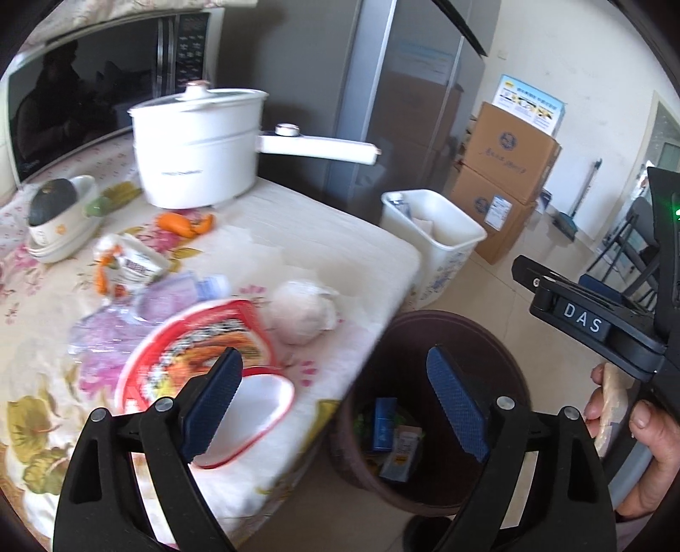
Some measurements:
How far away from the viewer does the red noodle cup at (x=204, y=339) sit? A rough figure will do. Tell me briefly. Measured from the camera, the red noodle cup at (x=204, y=339) is 15cm away.
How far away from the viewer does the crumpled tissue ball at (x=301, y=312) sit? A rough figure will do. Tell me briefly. Measured from the camera, the crumpled tissue ball at (x=301, y=312) is 23cm away.
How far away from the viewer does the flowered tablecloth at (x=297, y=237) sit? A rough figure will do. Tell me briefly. Measured from the camera, the flowered tablecloth at (x=297, y=237) is 36cm away.
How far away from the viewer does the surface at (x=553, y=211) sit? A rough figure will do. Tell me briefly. Measured from the camera, the surface at (x=553, y=211) is 179cm away.
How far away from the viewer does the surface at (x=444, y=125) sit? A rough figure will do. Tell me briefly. Measured from the camera, the surface at (x=444, y=125) is 73cm away.
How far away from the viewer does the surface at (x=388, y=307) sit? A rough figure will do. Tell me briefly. Measured from the camera, the surface at (x=388, y=307) is 30cm away.
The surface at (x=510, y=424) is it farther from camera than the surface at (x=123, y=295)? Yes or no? No.
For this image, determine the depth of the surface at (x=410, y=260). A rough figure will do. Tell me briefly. The surface at (x=410, y=260) lies at roughly 37cm from the camera.
